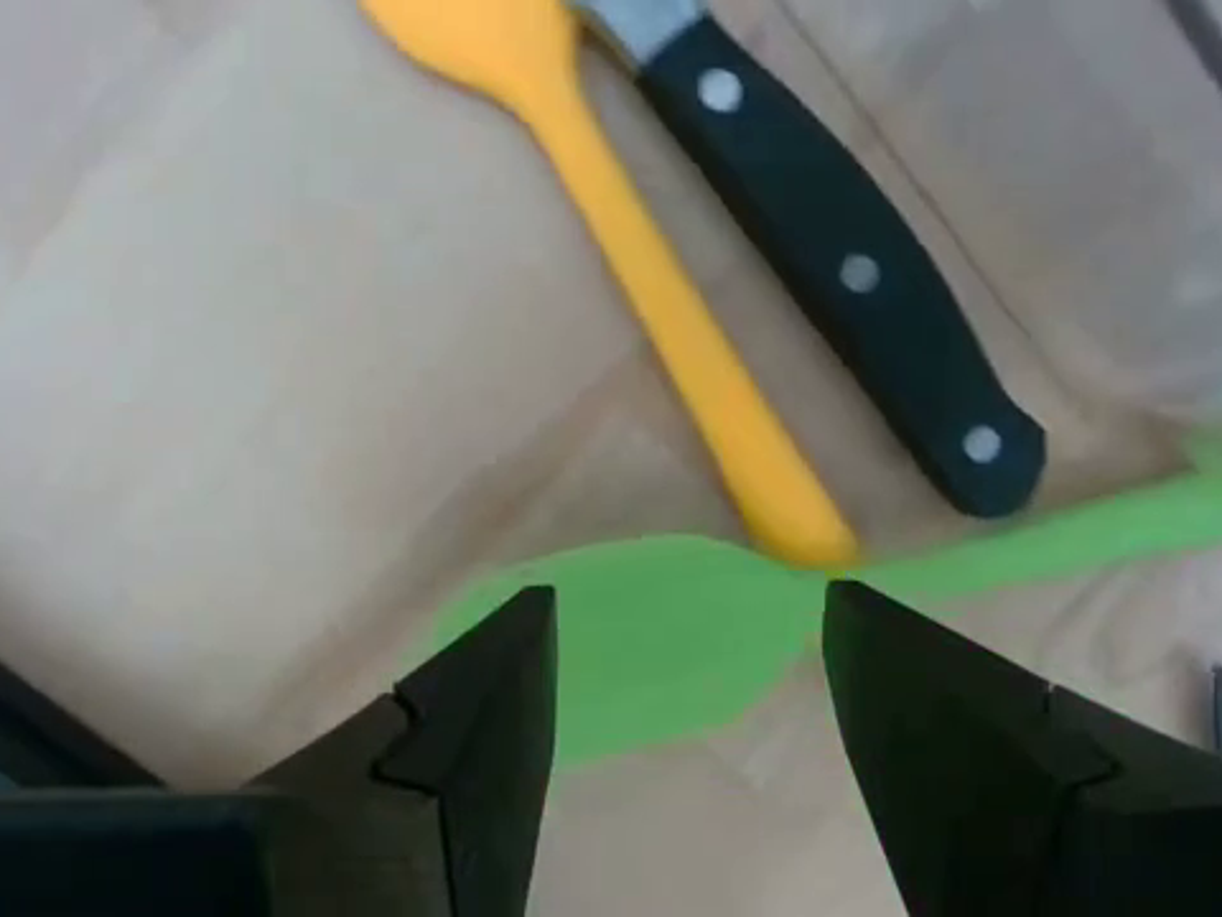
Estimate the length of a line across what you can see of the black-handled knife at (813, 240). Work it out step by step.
Real size ≈ 1.9 cm
Edge pixels: (775, 269), (879, 192)
Size in pixels = sqrt((879 - 775)^2 + (269 - 192)^2) = 129 px
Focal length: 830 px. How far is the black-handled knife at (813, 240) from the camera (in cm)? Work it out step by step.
Distance from the camera = focal length * real size / size in pixels = 830 * 1.9 / 129 = 12.2 cm
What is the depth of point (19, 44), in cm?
12.9
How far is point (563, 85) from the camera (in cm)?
12.9
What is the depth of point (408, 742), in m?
0.065
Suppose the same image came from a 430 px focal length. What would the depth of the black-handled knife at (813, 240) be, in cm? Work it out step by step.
Distance from the camera = focal length * real size / size in pixels = 430 * 1.9 / 129 = 6.3 cm
